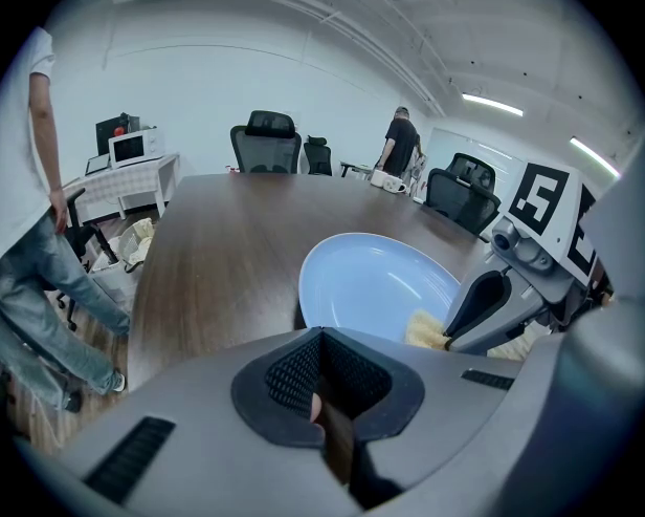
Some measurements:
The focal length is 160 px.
### Tell me how far into the scene the surface at 356,174 sits, measured from the camera.
A. 525 centimetres
B. 312 centimetres
C. 885 centimetres
D. 185 centimetres
B

### In this picture, how far from the camera is the surface at 428,335?
A. 30 centimetres
B. 14 centimetres
B

### quick check: the surface at 205,130 or the plate seen at 371,282 closer to cam?
A. the surface at 205,130
B. the plate seen at 371,282
B

### Along the camera's optical axis, how much farther is the surface at 266,144 than the surface at 391,328?
A. 36 centimetres
B. 55 centimetres
C. 83 centimetres
D. 125 centimetres
C

### The plate seen at 371,282 from the surface at 365,318, distance?
A. 4 centimetres
B. 3 centimetres
C. 6 centimetres
C

### Can you tell how far the surface at 365,318 is from the camera?
A. 9 centimetres
B. 18 centimetres
C. 5 centimetres
D. 3 centimetres
B

### Give the depth of the surface at 340,319 relative to the camera.
A. 6 centimetres
B. 17 centimetres
C. 10 centimetres
B

